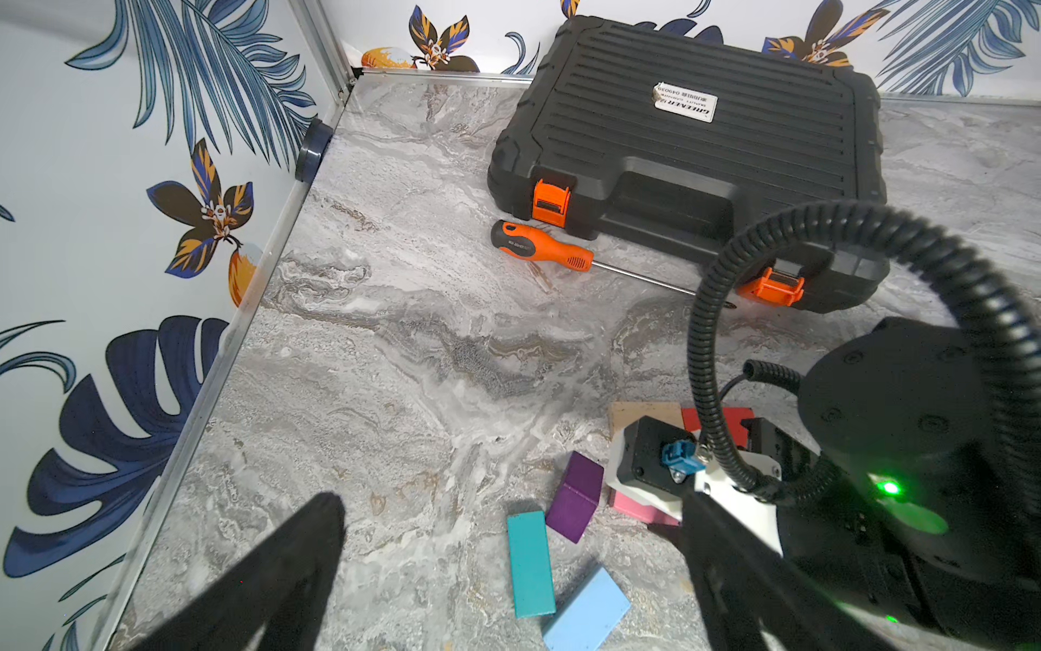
How about the purple block at (576, 500), does it exceed 5.9 cm across? Reply YES or NO.
Answer:
NO.
How about the blue brick at (526, 527), does it exceed 7 cm across? Reply YES or NO.
Answer:
NO.
